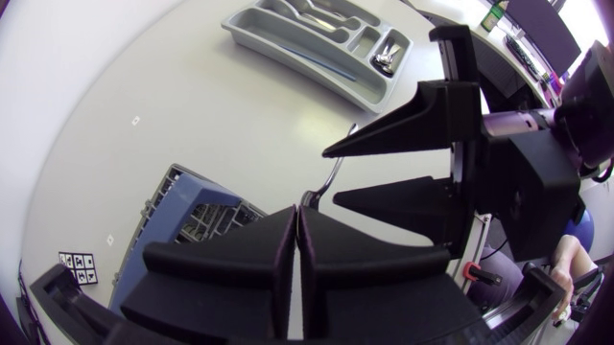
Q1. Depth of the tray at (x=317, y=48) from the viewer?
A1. roughly 0.398m

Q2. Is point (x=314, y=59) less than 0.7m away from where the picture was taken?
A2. yes

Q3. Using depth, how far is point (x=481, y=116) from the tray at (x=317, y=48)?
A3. roughly 0.378m

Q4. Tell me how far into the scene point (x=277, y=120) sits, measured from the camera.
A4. roughly 0.358m

